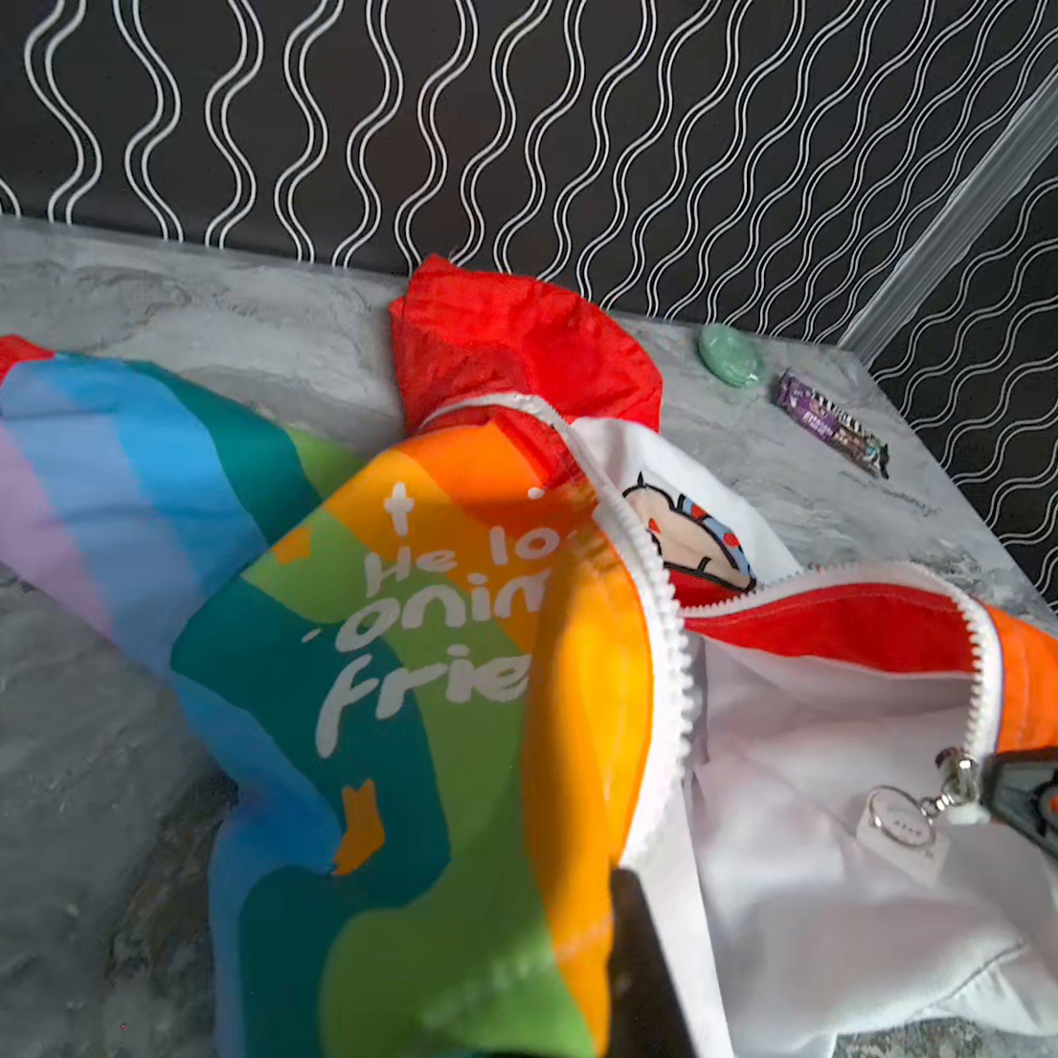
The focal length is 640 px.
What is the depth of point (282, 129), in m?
0.41
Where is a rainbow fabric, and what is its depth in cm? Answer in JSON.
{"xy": [345, 600], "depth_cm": 23.1}
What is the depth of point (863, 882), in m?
0.23
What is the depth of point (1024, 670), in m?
0.19
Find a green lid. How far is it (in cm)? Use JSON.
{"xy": [728, 352], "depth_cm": 59.9}
